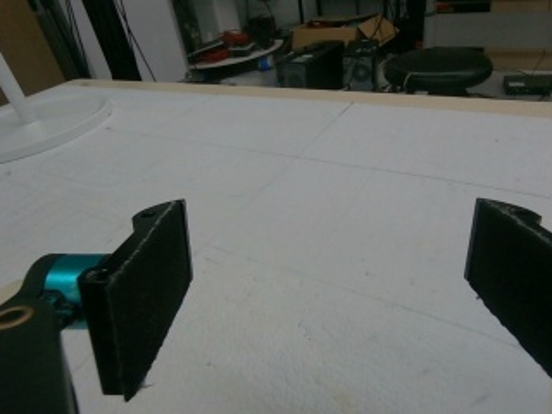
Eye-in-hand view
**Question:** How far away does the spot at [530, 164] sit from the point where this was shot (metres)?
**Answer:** 0.269 m.

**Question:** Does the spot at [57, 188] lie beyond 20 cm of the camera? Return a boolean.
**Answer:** True

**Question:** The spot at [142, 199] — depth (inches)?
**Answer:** 12.5 in.

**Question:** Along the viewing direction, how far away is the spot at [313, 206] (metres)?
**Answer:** 0.271 m.

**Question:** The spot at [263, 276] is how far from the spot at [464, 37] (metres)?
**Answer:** 1.904 m.

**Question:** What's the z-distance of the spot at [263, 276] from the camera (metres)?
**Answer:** 0.221 m.

